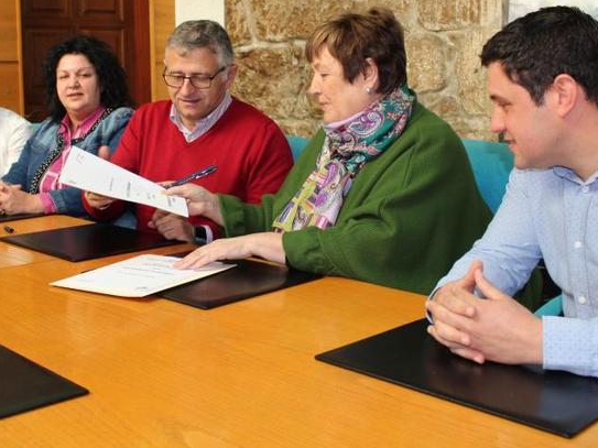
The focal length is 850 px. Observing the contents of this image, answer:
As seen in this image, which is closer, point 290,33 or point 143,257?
point 143,257

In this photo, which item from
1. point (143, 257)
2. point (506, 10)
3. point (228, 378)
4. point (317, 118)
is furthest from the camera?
point (317, 118)

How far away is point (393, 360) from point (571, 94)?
49 cm

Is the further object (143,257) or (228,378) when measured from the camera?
(143,257)

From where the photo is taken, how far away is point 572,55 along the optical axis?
1.29 metres

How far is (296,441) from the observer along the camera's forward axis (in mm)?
932

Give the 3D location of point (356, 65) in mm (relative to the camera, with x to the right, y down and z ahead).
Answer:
(130, -362, 1947)

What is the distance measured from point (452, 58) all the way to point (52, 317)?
2335 millimetres

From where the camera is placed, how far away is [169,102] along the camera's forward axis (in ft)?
8.71

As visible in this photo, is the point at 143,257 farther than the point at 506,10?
No

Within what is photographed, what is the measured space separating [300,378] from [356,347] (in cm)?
14

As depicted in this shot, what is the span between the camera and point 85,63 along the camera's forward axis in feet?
9.39

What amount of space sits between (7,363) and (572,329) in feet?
2.47

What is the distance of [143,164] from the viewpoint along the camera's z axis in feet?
8.68

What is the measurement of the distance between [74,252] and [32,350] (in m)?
0.66

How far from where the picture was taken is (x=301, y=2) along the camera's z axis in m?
3.92

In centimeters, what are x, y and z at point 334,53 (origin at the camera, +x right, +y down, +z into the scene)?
(8, -39, 195)

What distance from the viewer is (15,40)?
4750 millimetres

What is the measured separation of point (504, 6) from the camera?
316 cm

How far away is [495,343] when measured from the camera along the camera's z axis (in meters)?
1.16

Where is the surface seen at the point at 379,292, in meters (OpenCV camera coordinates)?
(0.15, 0.12, 1.58)

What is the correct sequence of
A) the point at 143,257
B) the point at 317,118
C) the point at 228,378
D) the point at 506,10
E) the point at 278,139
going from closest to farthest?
the point at 228,378
the point at 143,257
the point at 278,139
the point at 506,10
the point at 317,118

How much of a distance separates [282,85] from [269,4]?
15.6 inches
